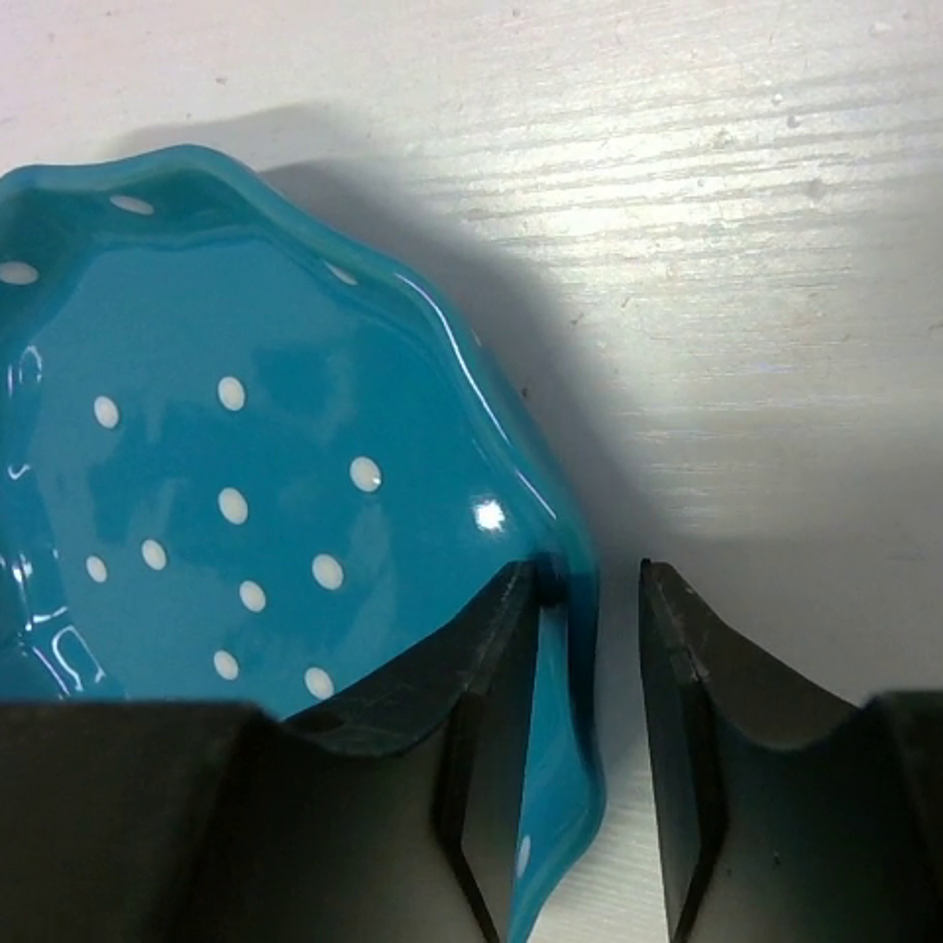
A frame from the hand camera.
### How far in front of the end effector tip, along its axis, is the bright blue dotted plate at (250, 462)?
28 mm

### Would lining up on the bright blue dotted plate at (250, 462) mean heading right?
no

